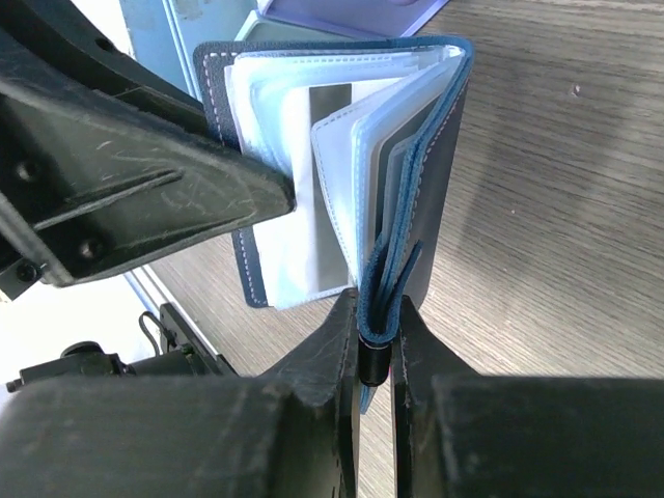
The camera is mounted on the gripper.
how far forward must the claw go to be level with the wallet seen at (x=340, y=109)
[cm] Answer in JSON. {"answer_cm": 3}
